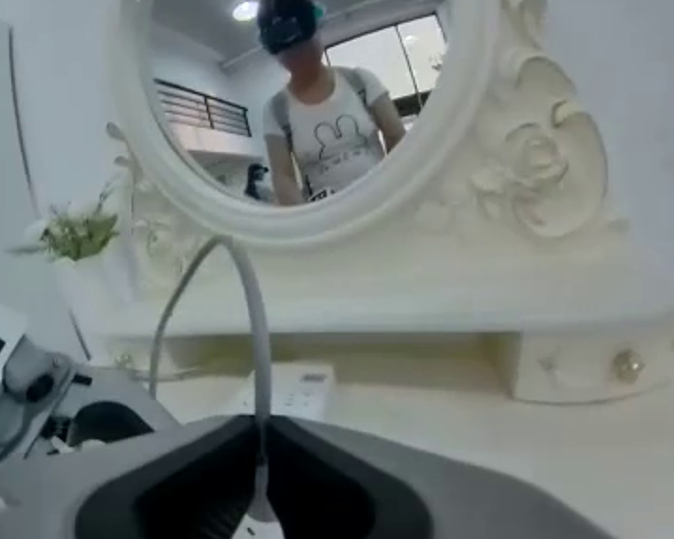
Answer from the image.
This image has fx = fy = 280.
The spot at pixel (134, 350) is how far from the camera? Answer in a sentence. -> The distance between the lens and the spot at pixel (134, 350) is 13 inches.
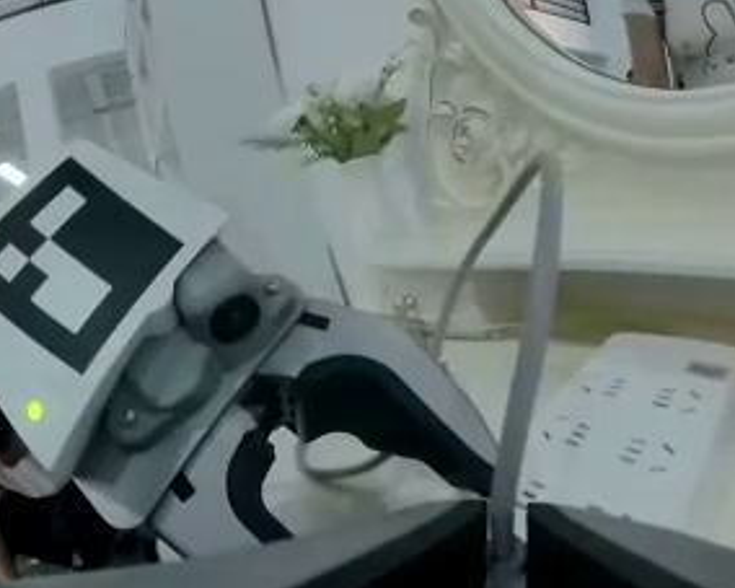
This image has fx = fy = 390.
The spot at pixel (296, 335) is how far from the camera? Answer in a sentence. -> The distance between the lens and the spot at pixel (296, 335) is 6 inches.
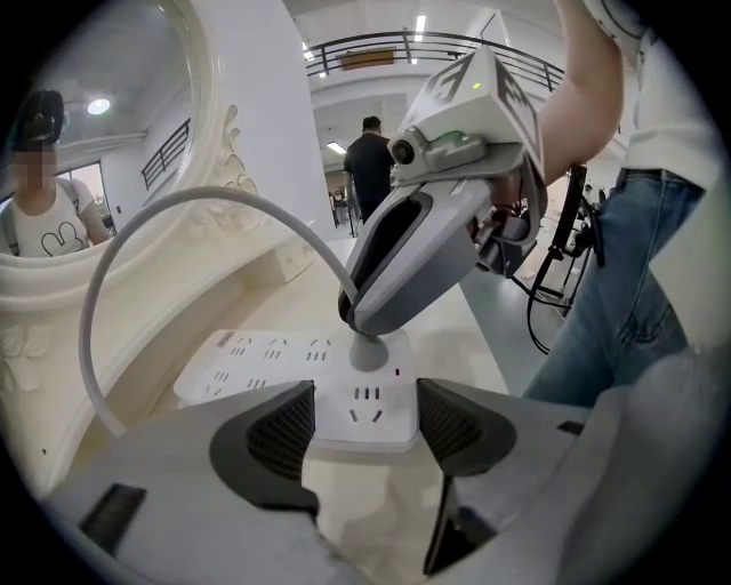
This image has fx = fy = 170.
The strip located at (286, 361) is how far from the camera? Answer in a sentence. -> The distance between the lens and the strip located at (286, 361) is 4 inches.
